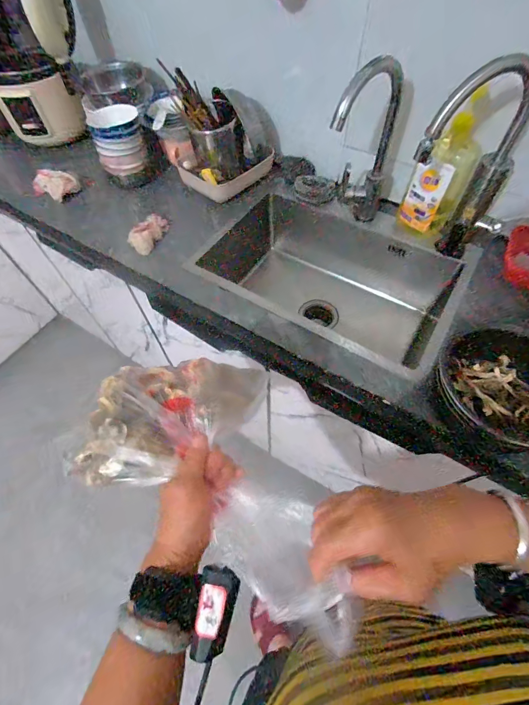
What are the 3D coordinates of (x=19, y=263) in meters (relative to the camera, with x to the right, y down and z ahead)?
(-1.032, -0.374, 1.400)

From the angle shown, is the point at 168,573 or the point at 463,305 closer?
the point at 168,573

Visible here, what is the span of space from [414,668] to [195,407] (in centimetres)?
27.7

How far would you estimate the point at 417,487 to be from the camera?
656 mm

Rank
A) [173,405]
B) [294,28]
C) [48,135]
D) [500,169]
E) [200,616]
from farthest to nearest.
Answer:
[48,135], [294,28], [500,169], [173,405], [200,616]

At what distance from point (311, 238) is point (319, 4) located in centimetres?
46.9

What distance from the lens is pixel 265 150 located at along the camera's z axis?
87.4 centimetres

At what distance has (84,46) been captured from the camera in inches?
41.07

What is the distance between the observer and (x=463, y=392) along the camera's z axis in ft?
1.82

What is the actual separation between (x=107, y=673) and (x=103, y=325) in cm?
120.2

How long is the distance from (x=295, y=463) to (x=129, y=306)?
63.6 centimetres

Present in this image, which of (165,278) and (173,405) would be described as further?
(165,278)

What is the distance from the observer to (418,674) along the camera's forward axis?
231 millimetres

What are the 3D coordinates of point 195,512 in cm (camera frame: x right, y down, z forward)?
(-6.9, 16.1, 33.4)

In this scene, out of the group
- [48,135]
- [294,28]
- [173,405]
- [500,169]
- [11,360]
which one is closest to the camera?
[173,405]

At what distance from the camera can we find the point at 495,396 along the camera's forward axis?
0.55 metres

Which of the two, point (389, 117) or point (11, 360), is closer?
point (389, 117)

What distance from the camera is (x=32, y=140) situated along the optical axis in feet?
3.25

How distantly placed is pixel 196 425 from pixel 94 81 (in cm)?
106.7

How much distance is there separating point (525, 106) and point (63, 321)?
6.040ft

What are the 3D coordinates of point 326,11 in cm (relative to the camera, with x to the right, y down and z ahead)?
(12.3, -67.7, 66.0)

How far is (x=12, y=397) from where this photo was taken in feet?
5.06

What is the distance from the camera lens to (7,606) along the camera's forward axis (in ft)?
4.33
